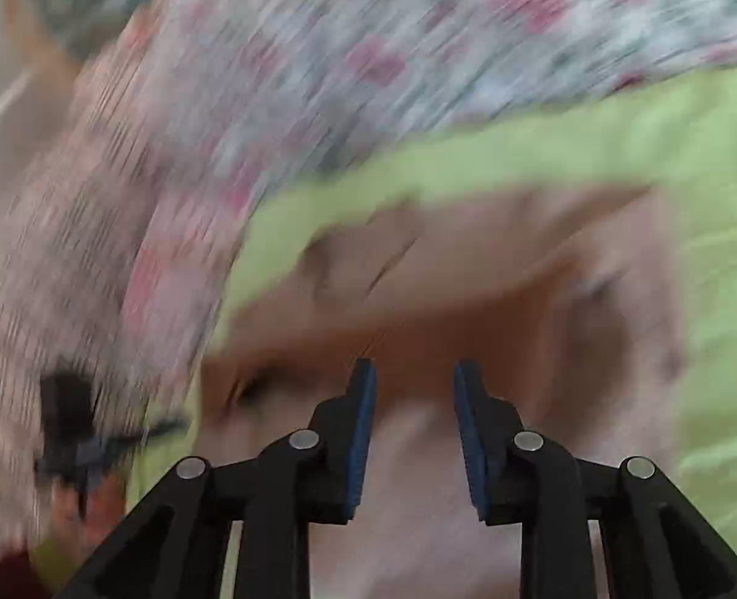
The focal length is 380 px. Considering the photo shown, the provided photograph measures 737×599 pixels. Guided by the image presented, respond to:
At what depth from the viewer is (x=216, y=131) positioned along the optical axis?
530mm

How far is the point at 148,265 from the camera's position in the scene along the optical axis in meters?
0.648

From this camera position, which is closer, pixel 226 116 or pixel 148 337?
pixel 226 116

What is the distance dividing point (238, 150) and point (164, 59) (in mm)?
201

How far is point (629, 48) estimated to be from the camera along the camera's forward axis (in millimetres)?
175

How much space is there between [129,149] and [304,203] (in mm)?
440

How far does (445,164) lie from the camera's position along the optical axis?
0.314 meters

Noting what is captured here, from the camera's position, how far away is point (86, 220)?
0.584 m

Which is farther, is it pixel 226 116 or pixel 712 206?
pixel 226 116

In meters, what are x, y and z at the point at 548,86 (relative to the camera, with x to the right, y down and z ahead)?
(0.139, -0.167, 0.240)

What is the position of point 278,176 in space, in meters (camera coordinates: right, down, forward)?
(-0.147, -0.194, 0.574)

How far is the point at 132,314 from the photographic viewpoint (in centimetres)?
63.8

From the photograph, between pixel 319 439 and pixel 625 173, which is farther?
pixel 625 173

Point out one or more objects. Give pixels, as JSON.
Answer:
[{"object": "sweater", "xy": [477, 297]}, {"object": "plaid blanket", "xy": [16, 266]}]

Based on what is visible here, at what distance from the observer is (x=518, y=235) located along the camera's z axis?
0.777 feet

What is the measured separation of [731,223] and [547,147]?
0.146m

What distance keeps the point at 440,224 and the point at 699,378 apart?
0.222 m

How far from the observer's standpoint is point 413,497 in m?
0.219
